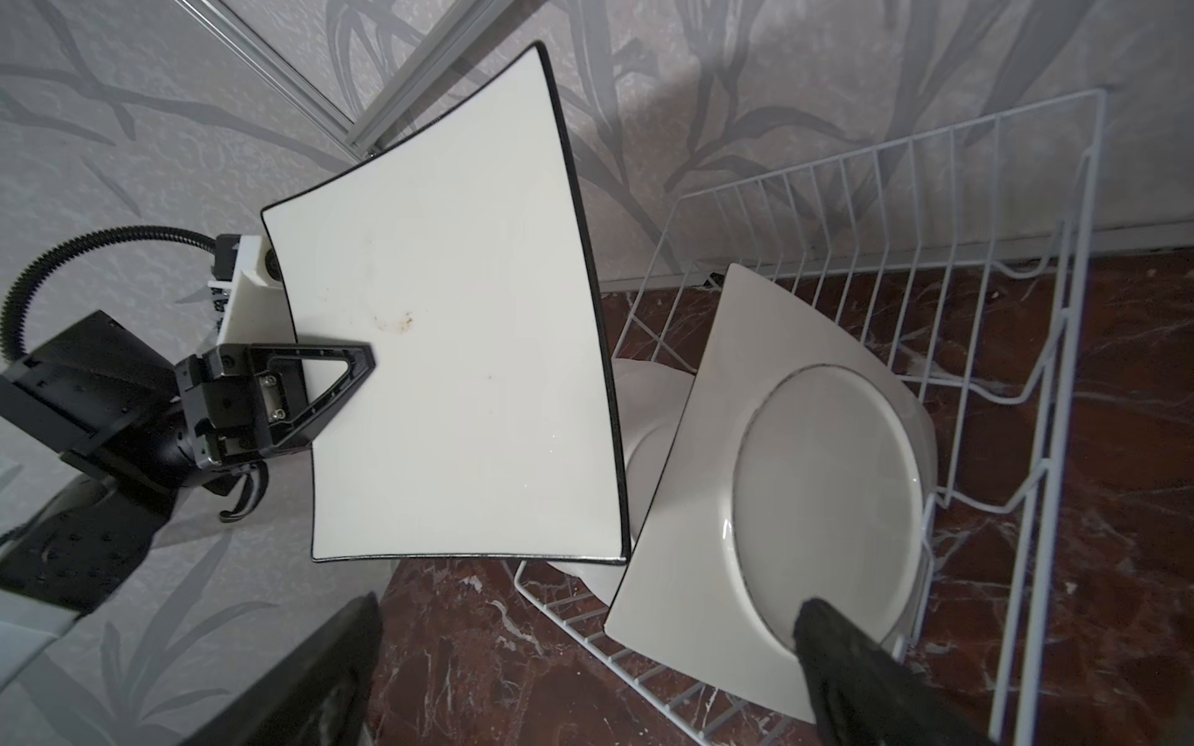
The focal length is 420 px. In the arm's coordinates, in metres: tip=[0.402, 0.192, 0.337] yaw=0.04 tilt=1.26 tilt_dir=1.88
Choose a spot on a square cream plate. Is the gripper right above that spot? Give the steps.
Square cream plate: pixel (798, 480)
Where the gripper would land: (882, 702)
Offset right in the picture ~ 0.025 m, ignoring height (the point only appears left of the landing spot because of the viewpoint)
Offset up in the picture ~ 0.087 m
Picture right, in the arm's axes = (cos(yaw), sin(yaw)) = (cos(0.04), sin(0.04)) = (0.999, 0.040)
Picture up, in the arm's axes = (-sin(yaw), cos(yaw)) = (-0.040, 0.999)
Move = offset right * picture right + offset up * picture up = 0.025 * (0.999, 0.040) + 0.087 * (-0.040, 0.999) = (0.021, 0.088) m
Target = tip + move = (0.402, 0.192) + (0.021, 0.088) = (0.423, 0.280) m
Length of the move = sqrt(0.021**2 + 0.088**2) = 0.090 m
Lined up (within 0.02 m)? 0.090 >= 0.02, so no
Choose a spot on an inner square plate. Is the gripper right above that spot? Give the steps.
Inner square plate: pixel (437, 255)
Where the gripper would land: (882, 702)
Offset right in the picture ~ -0.075 m
Offset up in the picture ~ 0.171 m
Picture right, in the arm's axes = (cos(yaw), sin(yaw)) = (cos(0.04), sin(0.04)) = (0.999, 0.040)
Picture up, in the arm's axes = (-sin(yaw), cos(yaw)) = (-0.040, 0.999)
Move = offset right * picture right + offset up * picture up = -0.075 * (0.999, 0.040) + 0.171 * (-0.040, 0.999) = (-0.082, 0.168) m
Target = tip + move = (0.402, 0.192) + (-0.082, 0.168) = (0.320, 0.360) m
Length of the move = sqrt((-0.082)**2 + 0.168**2) = 0.187 m
Lined up (within 0.02 m)? 0.187 >= 0.02, so no
